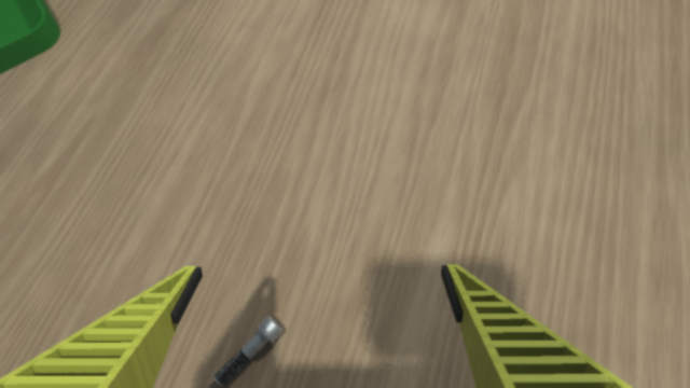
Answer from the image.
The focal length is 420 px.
Query: the camera and the bolt at (249, 349) less than 300 mm apart?
Result: Yes.
Query: The spot at (497, 338) or the spot at (67, 209): which one is nearer the camera?
Result: The spot at (497, 338).
Query: Not the pixel distance, the real one: how far is the spot at (470, 180) from the bolt at (249, 349)?
Result: 155 mm.
Query: Estimate the camera's range to the spot at (291, 268).
Result: 237 mm.
Query: Can you tell how far the spot at (604, 226) is from the camera?
Result: 234 mm.
Query: Next, the distance between the spot at (604, 226) and the spot at (67, 209).
Result: 318 mm.
